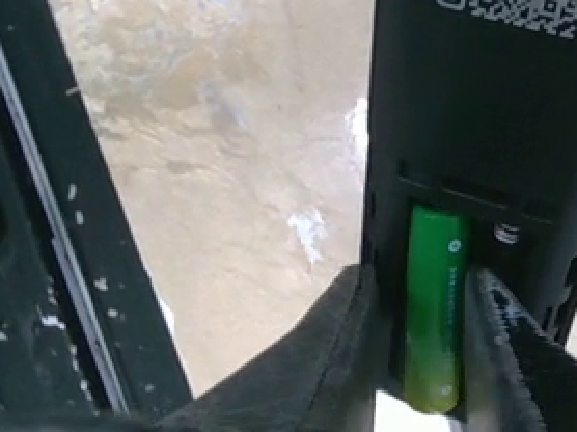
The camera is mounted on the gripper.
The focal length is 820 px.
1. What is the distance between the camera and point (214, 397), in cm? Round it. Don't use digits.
Nine centimetres
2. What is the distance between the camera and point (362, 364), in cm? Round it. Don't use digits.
Ten centimetres
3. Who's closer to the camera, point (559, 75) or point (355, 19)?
Point (559, 75)
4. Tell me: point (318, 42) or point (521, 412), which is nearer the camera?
Point (521, 412)
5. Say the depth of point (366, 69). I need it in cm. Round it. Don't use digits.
Thirty centimetres
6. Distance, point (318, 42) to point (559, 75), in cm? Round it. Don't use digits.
Twenty-one centimetres
